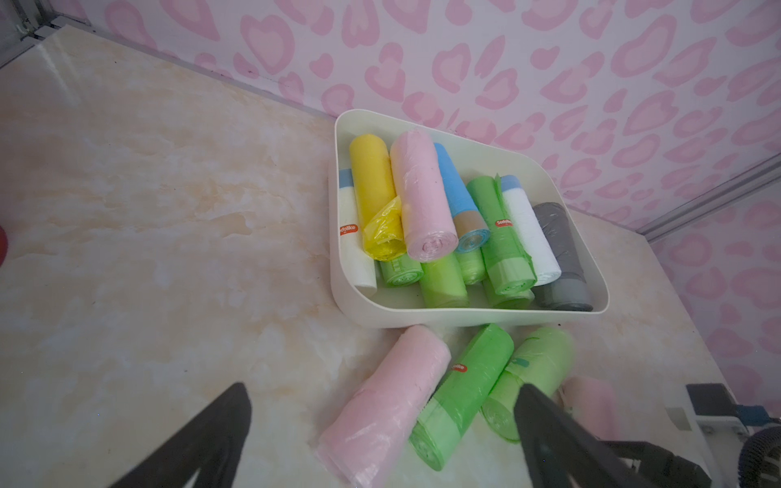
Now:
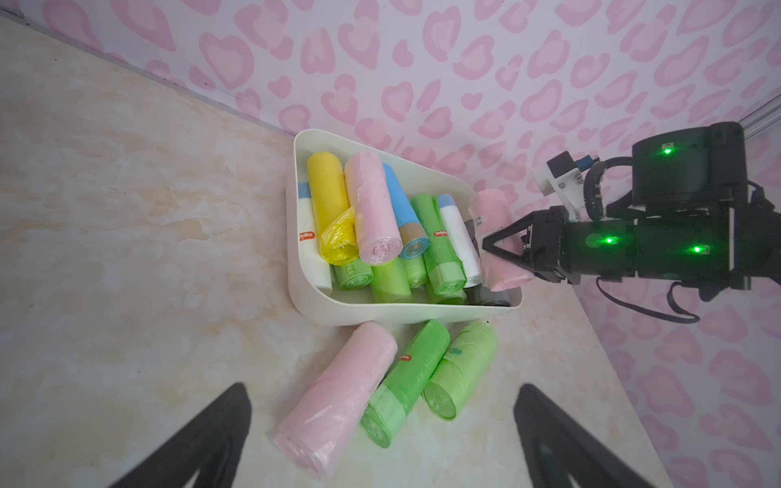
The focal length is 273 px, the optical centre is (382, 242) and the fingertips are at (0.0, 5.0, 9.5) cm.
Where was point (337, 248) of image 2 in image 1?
[381, 243]
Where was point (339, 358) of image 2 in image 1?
[384, 365]
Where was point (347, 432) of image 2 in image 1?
[392, 455]
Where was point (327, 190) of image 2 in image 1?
[371, 177]
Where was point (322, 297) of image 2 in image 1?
[363, 300]
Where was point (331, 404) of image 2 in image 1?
[375, 421]
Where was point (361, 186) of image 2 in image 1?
[409, 171]
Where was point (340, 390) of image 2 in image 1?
[385, 405]
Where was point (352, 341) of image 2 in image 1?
[399, 347]
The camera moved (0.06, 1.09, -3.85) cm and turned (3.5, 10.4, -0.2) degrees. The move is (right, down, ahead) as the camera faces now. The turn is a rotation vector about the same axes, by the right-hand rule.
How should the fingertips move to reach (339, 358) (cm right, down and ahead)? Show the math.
In image 1: (384, 365)
Lens distortion: small
Without the rotation = (384, 365) rotated by (-3.5, -10.4, 0.2) degrees = (333, 388)
Shift in y = 388 − 358 = 30 px
Pixels from centre = 388 − 242 = 146 px
Depth = (focal length × move down − pixels from centre × move ahead) / shift = (273 × 1.09 − 146 × (-3.85)) / 30 = (297.57 − (-562.1)) / 30 = 859.67 / 30 = 28.7 cm
Right of the camera ≈ -4.5 cm
Down from the camera ≈ 11.3 cm
From the fingertips = (right, down, depth) − fingertips = (-4.5, 11.3, 28.7) − (0.0, 5.0, 9.5) = (-4.5, 6.3, 19.2) cm
Would closing now pinch that exact spot? no
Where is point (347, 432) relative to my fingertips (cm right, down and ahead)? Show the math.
In image 1: (392, 455)
Lens distortion: small
Without the rotation = (392, 455) rotated by (-3.5, -10.4, 0.2) degrees = (341, 486)
Shift in y = 486 − 432 = 54 px
Pixels from centre = 486 − 242 = 244 px
Depth = (focal length × move down − pixels from centre × move ahead) / shift = (273 × 1.09 − 244 × (-3.85)) / 54 = (297.57 − (-939.4)) / 54 = 1236.97 / 54 = 22.9 cm
Right of the camera ≈ -2.9 cm
Down from the camera ≈ 14.9 cm
From the fingertips = (right, down, depth) − fingertips = (-2.9, 14.9, 22.9) − (0.0, 5.0, 9.5) = (-2.9, 9.9, 13.4) cm
Would closing now pinch that exact spot? no
